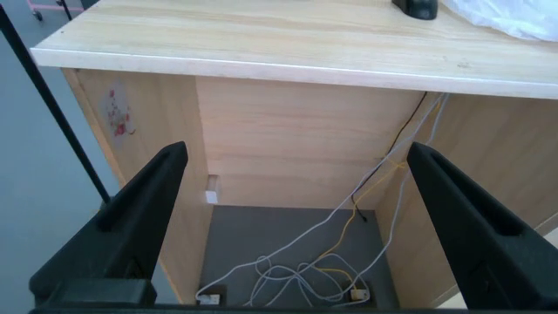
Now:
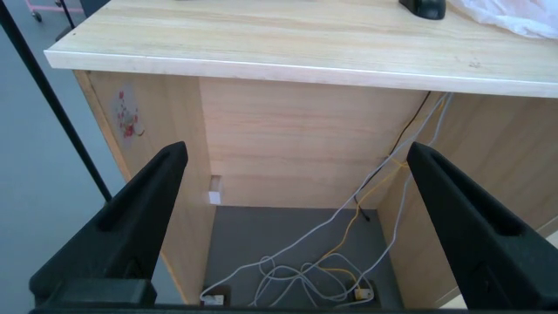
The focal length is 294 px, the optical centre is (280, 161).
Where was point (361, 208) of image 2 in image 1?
[358, 209]
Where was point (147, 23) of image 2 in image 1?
[136, 22]
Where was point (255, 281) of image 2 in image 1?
[250, 280]
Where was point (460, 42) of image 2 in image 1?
[451, 42]
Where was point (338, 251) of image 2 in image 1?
[335, 251]
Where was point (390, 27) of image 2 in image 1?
[381, 27]
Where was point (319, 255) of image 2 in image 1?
[316, 256]
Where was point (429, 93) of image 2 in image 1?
[426, 93]
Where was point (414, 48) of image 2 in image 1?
[404, 48]
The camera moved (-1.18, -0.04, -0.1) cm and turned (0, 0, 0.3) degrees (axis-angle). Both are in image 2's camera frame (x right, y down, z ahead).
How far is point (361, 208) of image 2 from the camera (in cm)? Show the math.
In image 1: (358, 209)
Lens distortion: small
Corrected for the turn = (358, 209) rotated by (0, 0, -0.3) degrees = (358, 209)
Shift in x = 358 - 361 = -3 px, too small to triangulate
Depth ≈ 136.7 cm
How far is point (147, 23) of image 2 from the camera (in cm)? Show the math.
In image 1: (136, 22)
Lens distortion: small
Corrected for the turn = (136, 22) rotated by (0, 0, -0.3) degrees = (135, 23)
Shift in x = 135 - 147 = -12 px
Pixels from centre = 135 - 280 = -145 px
Depth = (focal length · move right - pixels from centre · move ahead) / shift = (294 · (-1.18) - (-145) · (-0.1)) / (-12) = (-346.92 - 14.5) / (-12) = -361.42 / (-12) = 30.1 cm
